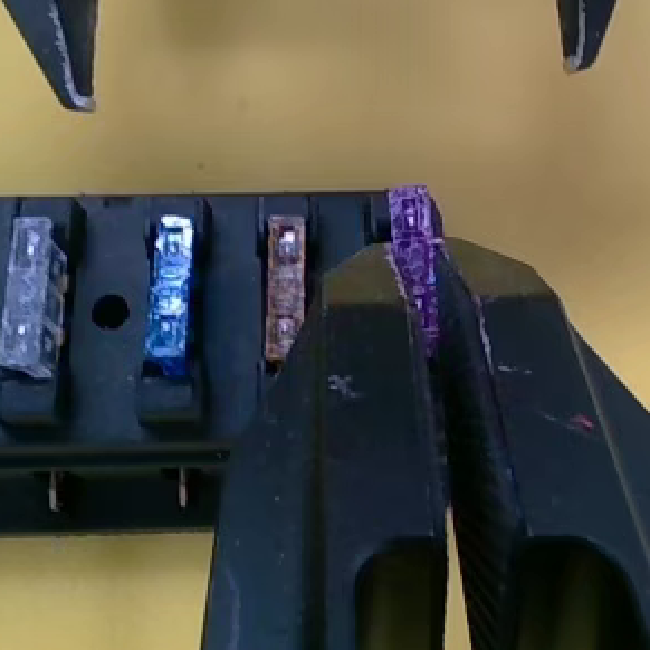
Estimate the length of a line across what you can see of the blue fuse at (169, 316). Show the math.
True size ~ 2.0 cm
Opposite edges: (166, 376), (176, 215)
Apparent size = sqrt((176 - 166)**2 + (376 - 215)**2) = 161 px
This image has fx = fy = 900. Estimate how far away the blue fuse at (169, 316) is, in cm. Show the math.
Depth = focal length * true size / apparent size = 900 * 2.0 / 161 = 11.2 cm
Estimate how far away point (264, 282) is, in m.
0.115
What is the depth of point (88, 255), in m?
0.117
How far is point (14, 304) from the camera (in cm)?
10.7
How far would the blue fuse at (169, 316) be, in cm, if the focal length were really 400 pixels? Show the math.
Depth = focal length * true size / apparent size = 400 * 2.0 / 161 = 5.0 cm
